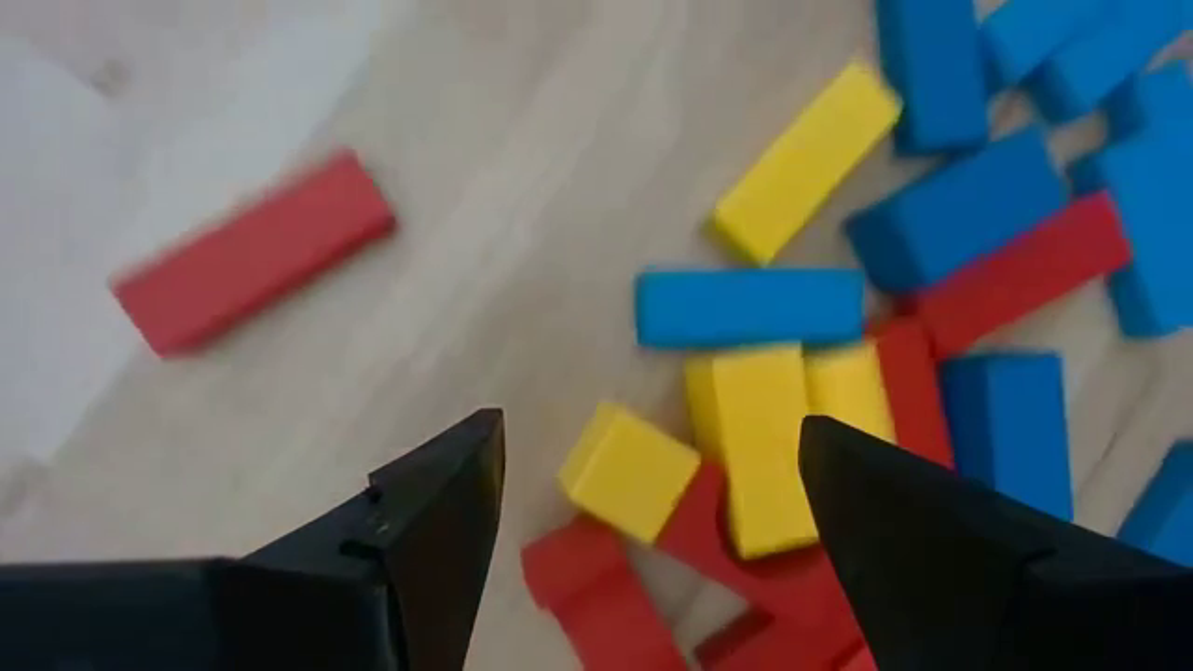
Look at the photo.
The breadth of the single red block seen at (252, 252) is about 1 inch.
The longest measurement of the single red block seen at (252, 252) is around 3 inches.
The distance separating the small yellow block seen at (632, 472) and the single red block seen at (252, 252) is roughly 5 inches.
Judging by eye, the small yellow block seen at (632, 472) is 7 inches from the camera.
